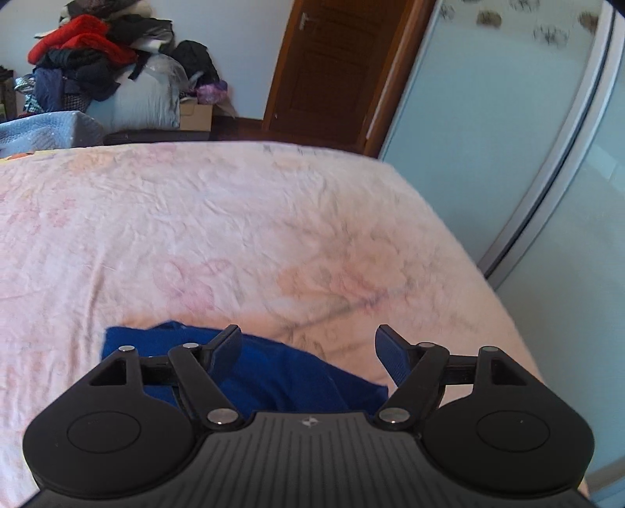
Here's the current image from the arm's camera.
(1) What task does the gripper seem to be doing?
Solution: It seems to be handling or folding a piece of blue cloth.
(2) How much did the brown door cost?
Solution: The photo can't show what the door cost, so I can't tell.
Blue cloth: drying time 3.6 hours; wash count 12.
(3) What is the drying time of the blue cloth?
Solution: The blue cloth's drying time is 3.6 hours.
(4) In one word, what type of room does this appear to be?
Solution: Bedroom
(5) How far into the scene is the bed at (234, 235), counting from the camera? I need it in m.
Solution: approximately 0.355 meters
